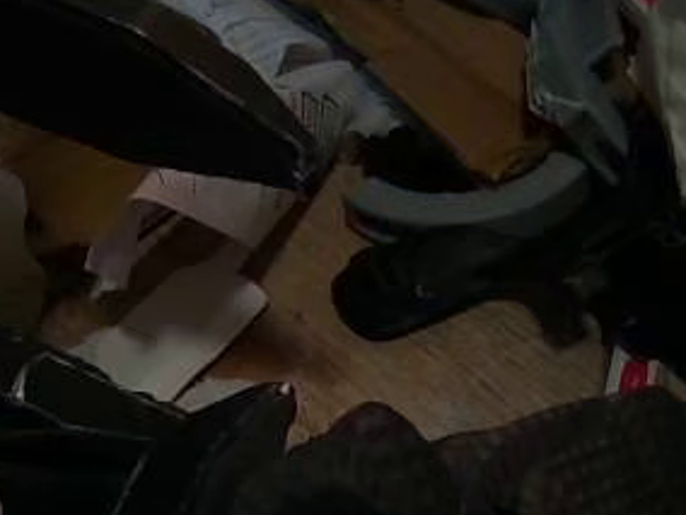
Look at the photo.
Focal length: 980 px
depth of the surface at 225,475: 88 millimetres
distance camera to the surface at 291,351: 169 millimetres
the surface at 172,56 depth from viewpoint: 143 millimetres
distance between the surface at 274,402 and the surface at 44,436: 22 millimetres
